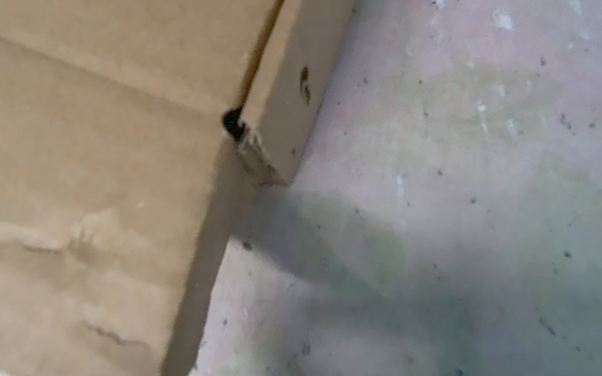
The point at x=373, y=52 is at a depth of 135 mm.
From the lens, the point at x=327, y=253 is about 131 mm away.
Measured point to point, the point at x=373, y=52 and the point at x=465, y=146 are 35 mm apart.
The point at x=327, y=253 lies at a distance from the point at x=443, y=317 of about 33 mm.
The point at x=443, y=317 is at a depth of 128 mm.
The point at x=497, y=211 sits 129 mm from the camera.
